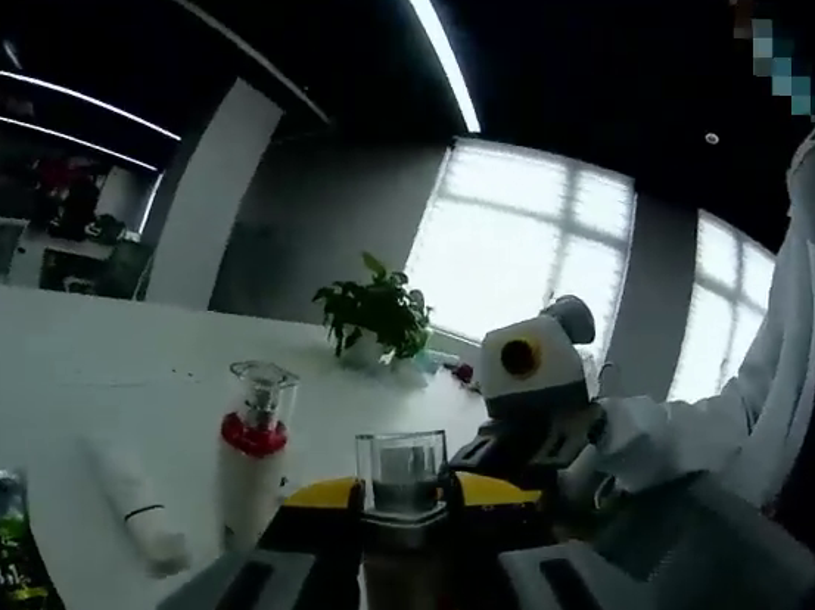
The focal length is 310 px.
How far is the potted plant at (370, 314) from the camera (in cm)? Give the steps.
True size ≈ 32.1 cm
Endpoints: (344, 282), (406, 357)
Size in pixels = √((406 − 344)² + (357 − 282)²) = 97 px
Distance from the camera = focal length × true size / size in pixels = 310 × 32.1 / 97 = 102.6 cm
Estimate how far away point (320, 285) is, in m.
2.836
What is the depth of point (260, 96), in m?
2.122
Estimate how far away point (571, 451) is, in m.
0.132
